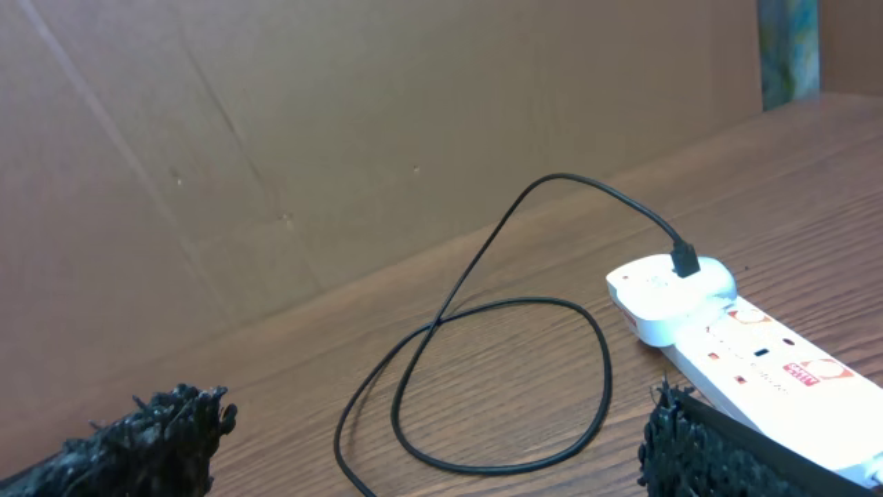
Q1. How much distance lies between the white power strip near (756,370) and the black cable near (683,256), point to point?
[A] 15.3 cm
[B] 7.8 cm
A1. [B]

